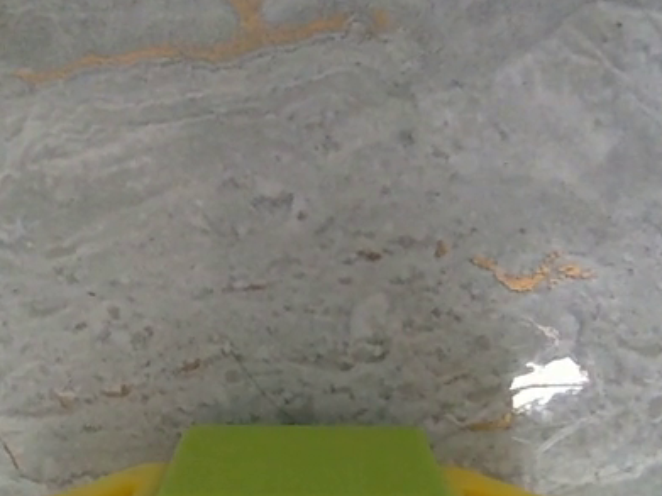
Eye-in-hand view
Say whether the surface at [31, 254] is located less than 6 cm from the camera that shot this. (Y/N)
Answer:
N
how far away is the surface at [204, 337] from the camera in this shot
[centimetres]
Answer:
Its depth is about 9 cm.
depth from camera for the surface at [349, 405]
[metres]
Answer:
It's about 0.09 m away.
